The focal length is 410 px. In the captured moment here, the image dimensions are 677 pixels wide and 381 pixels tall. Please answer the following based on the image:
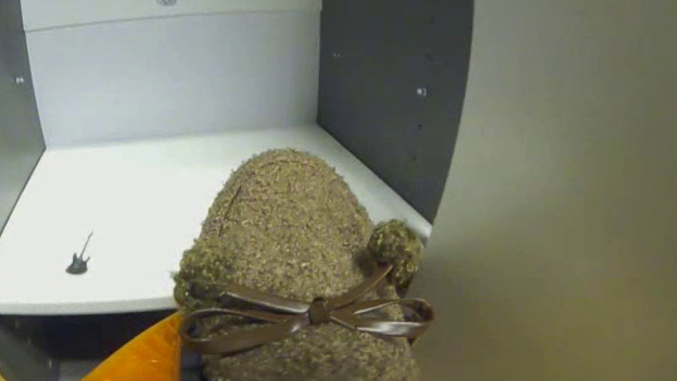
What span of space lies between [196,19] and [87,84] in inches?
5.77

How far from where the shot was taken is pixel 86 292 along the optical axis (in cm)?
21.4

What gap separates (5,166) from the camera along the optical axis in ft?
0.844

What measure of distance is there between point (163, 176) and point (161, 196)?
4.1 centimetres

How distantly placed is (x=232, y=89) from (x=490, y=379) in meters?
0.423

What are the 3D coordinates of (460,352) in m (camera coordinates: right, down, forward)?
(0.110, 0.152, 0.310)

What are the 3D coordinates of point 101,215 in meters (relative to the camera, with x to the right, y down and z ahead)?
(-0.182, 0.027, 0.283)

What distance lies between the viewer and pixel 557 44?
0.189m

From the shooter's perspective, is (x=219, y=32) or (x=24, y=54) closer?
(x=24, y=54)

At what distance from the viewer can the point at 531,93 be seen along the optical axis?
217mm

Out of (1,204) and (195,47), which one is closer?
(1,204)

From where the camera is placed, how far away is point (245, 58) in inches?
16.96

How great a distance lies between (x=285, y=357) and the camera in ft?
0.350

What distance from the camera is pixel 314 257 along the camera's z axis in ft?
0.465

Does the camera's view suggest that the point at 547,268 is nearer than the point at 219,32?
Yes

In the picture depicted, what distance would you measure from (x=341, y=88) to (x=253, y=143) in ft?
0.390

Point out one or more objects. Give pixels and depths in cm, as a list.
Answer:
- white panelled wall (171, 50): 38.9 cm

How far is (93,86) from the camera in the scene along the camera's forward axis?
37.0cm
